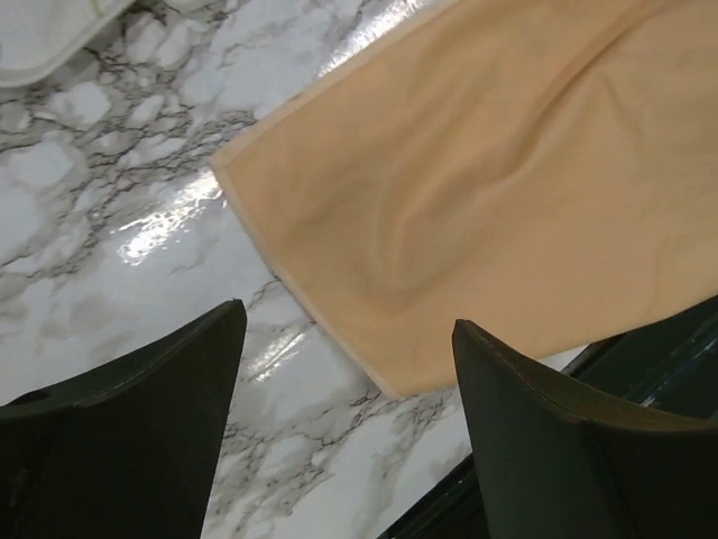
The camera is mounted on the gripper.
lens-to-point at 631,356 distance	0.36 metres
farther-by the point at 29,292 vs the point at 533,476	0.18 metres
the point at 145,99 → the point at 631,356 length	0.40 metres
the point at 333,72 observed depth	0.27 metres
lens-to-point at 54,346 distance	0.27 metres
estimated depth of the point at 145,99	0.25 metres
depth to the point at 325,267	0.30 metres
